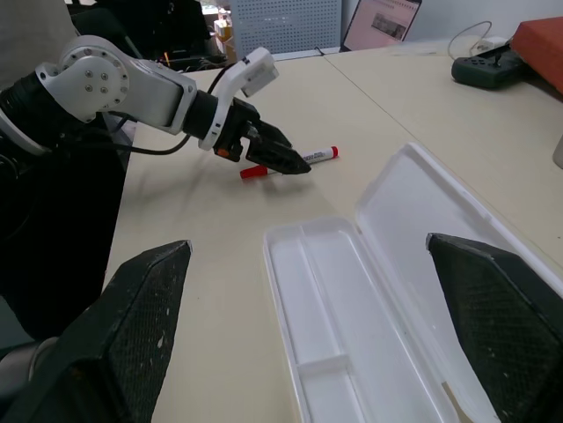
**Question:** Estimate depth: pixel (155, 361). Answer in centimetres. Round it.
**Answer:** That's 7 centimetres.

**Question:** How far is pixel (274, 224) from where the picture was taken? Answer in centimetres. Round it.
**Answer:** I'd estimate 35 centimetres.

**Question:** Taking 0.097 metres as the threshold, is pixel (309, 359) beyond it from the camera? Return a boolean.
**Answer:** True

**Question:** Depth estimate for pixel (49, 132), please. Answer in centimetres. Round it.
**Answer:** Looks like 31 centimetres.

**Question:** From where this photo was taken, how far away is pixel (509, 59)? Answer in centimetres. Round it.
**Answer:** 60 centimetres from the camera.

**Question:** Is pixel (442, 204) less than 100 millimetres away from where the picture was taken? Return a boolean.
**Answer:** False

